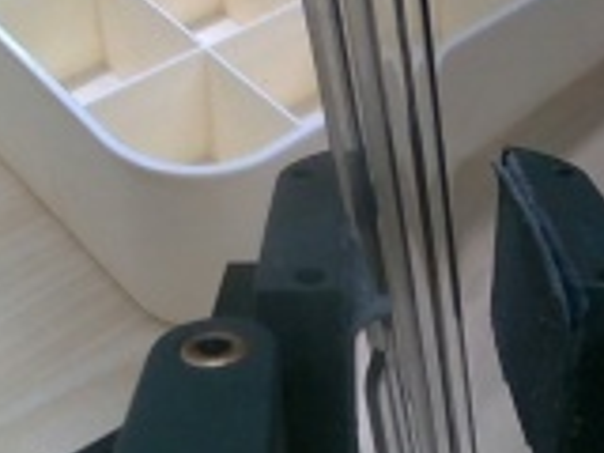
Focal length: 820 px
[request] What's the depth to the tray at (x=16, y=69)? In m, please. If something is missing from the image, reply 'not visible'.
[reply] roughly 0.21 m
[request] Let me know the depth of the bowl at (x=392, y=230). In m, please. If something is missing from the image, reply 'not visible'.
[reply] not visible
